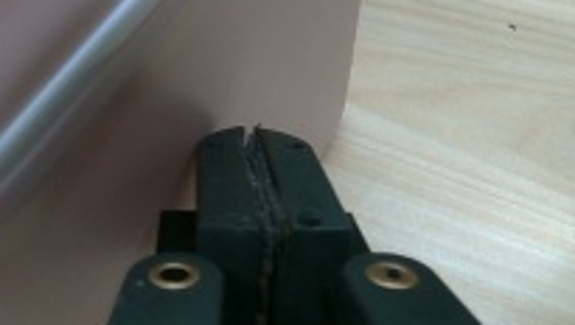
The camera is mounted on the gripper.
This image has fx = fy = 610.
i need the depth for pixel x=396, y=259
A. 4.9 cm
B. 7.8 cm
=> B.
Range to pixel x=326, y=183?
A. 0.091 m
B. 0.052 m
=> A.
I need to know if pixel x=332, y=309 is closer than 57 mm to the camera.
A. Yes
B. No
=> B.
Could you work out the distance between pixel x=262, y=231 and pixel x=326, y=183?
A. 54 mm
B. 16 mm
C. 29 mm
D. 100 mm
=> B.
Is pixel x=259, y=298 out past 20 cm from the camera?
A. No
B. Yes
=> A.
